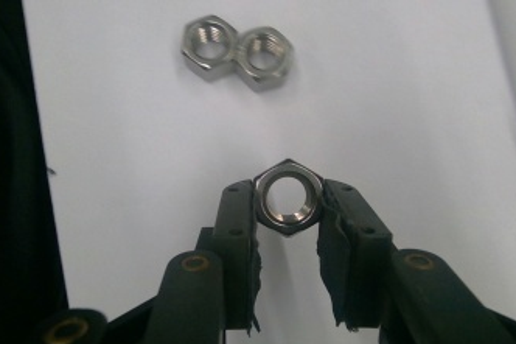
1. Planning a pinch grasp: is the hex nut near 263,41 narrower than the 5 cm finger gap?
yes
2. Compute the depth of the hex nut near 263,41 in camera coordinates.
13.6 cm
